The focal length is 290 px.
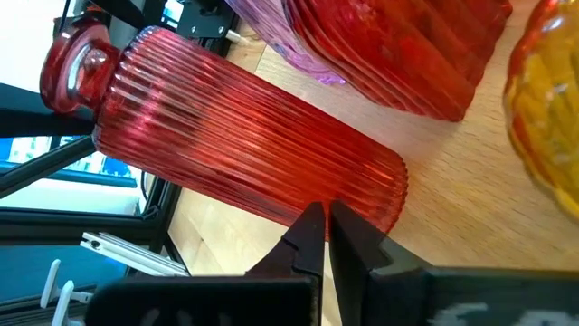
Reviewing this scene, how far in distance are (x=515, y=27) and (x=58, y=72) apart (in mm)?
193

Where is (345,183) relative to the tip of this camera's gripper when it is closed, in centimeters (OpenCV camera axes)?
(1.1, -1.0, 1.7)

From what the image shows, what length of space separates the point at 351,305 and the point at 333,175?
0.197 ft

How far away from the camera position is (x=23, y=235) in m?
0.354

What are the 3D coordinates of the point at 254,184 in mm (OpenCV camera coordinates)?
(-15, 8, 113)

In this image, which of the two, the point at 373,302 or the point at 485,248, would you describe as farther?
the point at 485,248

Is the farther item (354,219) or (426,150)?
(426,150)

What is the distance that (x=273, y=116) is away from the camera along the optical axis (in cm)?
11.6

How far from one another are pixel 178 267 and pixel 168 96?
1.077 ft

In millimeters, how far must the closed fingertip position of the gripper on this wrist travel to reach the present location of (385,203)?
41

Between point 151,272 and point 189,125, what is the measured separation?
0.348m

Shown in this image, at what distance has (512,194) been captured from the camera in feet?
0.435

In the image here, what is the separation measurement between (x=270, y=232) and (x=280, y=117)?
0.534 feet

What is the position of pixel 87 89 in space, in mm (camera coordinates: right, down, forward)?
(-73, -26, 102)

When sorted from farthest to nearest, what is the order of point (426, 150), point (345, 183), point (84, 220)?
point (84, 220)
point (426, 150)
point (345, 183)

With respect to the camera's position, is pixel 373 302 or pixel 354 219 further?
pixel 354 219

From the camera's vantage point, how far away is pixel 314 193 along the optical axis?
12.1 cm

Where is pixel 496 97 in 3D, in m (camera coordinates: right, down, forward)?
(0.096, -0.032, 0.140)

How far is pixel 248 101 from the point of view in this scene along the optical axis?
113 millimetres

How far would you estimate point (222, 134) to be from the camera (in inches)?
4.34

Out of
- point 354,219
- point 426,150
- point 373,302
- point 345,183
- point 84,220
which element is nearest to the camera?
point 373,302

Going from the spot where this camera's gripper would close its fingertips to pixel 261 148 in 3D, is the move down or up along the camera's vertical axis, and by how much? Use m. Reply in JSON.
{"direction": "up", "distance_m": 0.024}

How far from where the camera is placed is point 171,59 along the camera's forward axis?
0.348 feet

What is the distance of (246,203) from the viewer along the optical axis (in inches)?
4.61

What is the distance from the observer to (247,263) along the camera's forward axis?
274 mm

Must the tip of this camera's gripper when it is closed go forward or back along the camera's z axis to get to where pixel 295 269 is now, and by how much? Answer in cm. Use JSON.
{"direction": "back", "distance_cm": 5.0}

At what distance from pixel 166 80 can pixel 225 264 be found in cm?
23.7
